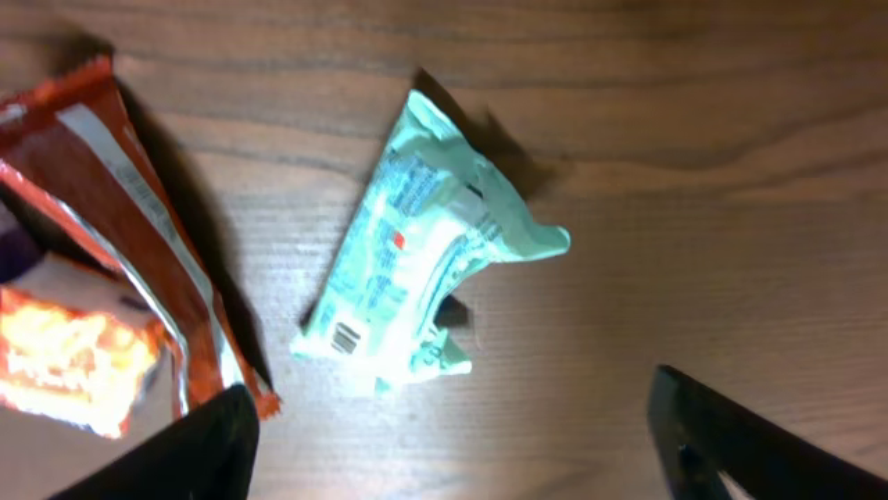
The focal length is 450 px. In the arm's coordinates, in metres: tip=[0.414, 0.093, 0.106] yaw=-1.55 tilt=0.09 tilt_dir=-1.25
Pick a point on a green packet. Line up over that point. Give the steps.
Green packet: pixel (441, 222)
Where the gripper would land: (422, 260)
Gap right in the picture ≈ 0.006 m
Gap up in the picture ≈ 0.016 m
Picture right, in the arm's axes = (cos(yaw), sin(yaw)) = (cos(-1.55), sin(-1.55)) = (0.021, -1.000)
Picture up, in the arm's axes = (-sin(yaw), cos(yaw)) = (1.000, 0.021)
Move = gap right · picture right + gap up · picture up = 0.006 · (0.021, -1.000) + 0.016 · (1.000, 0.021) = (0.016, -0.006) m
Goal = tip + move = (0.414, 0.093) + (0.016, -0.006) = (0.430, 0.087) m
Distance to move = √(0.016² + (-0.006)²) = 0.017 m
Lined up before moving (within 0.02 m)? 0.017 < 0.02, so yes
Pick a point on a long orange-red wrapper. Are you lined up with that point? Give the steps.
Long orange-red wrapper: pixel (75, 165)
Where the gripper would land: (422, 260)
Gap right in the picture ≈ -0.115 m
Gap up in the picture ≈ 0.036 m
Picture right, in the arm's axes = (cos(yaw), sin(yaw)) = (cos(-1.55), sin(-1.55)) = (0.021, -1.000)
Picture up, in the arm's axes = (-sin(yaw), cos(yaw)) = (1.000, 0.021)
Move = gap right · picture right + gap up · picture up = -0.115 · (0.021, -1.000) + 0.036 · (1.000, 0.021) = (0.034, 0.116) m
Goal = tip + move = (0.414, 0.093) + (0.034, 0.116) = (0.448, 0.209) m
Distance to move = √(0.034² + 0.116²) = 0.121 m
Lined up (within 0.02 m)? 0.121 ≥ 0.02, so no
